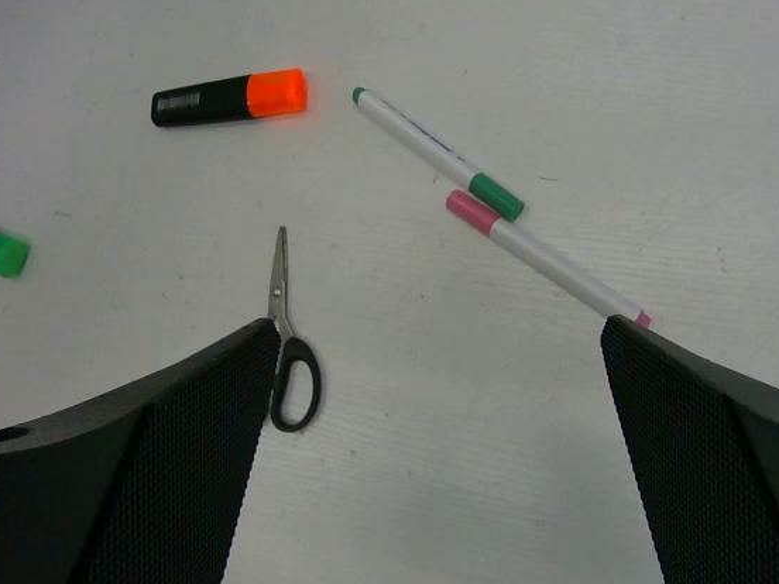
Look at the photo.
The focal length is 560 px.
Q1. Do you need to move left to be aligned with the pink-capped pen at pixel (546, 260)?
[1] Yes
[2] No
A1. 2

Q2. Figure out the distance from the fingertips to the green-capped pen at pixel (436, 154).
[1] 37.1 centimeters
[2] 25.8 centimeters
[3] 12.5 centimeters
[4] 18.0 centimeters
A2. 4

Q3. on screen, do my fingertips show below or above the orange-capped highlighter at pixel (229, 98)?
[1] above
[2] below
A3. 2

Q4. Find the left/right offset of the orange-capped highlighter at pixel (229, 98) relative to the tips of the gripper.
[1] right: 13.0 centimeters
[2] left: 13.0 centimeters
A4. 2

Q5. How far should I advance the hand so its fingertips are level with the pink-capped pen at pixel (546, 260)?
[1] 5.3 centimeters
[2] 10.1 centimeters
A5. 2

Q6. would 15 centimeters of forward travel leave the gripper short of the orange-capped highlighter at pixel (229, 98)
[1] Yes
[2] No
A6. 1

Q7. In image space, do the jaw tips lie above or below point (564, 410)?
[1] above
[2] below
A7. 1

